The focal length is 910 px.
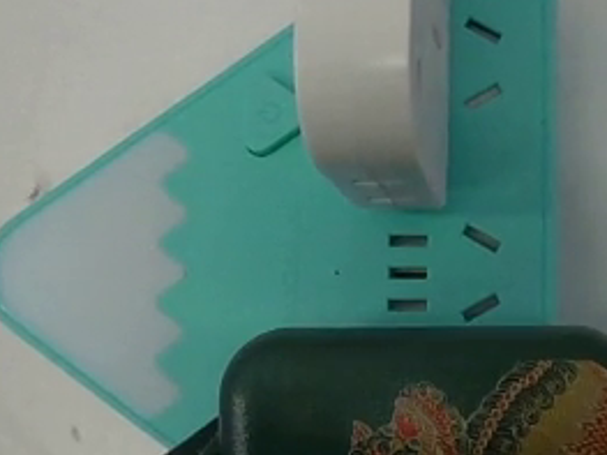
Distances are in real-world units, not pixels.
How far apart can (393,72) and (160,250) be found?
0.250 feet

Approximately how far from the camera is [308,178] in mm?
181

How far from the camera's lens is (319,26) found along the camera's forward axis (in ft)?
0.427

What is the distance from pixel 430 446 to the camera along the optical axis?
0.371 feet

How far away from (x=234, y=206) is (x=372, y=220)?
0.092ft

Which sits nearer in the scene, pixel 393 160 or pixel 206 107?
pixel 393 160

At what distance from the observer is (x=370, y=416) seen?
0.115 meters

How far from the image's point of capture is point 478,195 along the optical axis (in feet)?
0.554

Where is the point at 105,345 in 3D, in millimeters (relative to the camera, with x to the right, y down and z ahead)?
(-39, 24, 187)

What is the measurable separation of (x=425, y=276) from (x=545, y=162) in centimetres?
3.1

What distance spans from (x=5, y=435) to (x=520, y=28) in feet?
0.680

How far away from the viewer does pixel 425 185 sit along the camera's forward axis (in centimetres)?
14.9

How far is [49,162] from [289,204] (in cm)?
13.1

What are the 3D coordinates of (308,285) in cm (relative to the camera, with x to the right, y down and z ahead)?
(0.1, 1.1, 17.8)

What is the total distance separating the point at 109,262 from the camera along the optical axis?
18.9cm

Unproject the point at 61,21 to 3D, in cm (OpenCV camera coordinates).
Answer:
(-7.0, -5.9, 28.9)

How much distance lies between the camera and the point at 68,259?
7.54 inches

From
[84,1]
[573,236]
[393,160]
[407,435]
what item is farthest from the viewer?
[84,1]

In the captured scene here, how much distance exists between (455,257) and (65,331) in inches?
3.14

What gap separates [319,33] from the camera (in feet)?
0.427

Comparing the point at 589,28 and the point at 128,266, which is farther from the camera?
the point at 589,28

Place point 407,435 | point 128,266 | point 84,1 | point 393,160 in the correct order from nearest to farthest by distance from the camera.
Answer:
point 407,435
point 393,160
point 128,266
point 84,1

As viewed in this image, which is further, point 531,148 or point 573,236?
point 573,236
